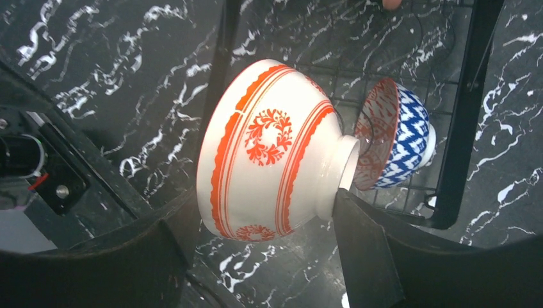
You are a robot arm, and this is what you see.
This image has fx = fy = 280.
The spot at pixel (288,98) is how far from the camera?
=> Approx. 0.133 m
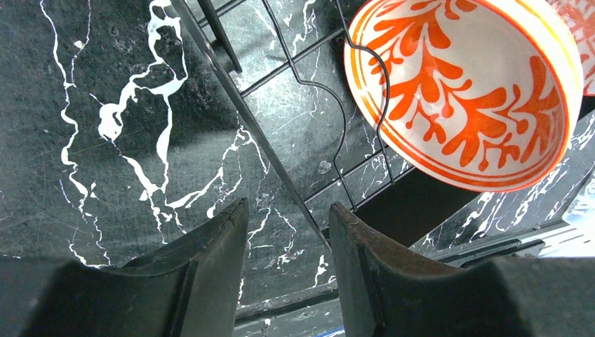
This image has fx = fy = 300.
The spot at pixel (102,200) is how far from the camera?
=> Approx. 0.176 m
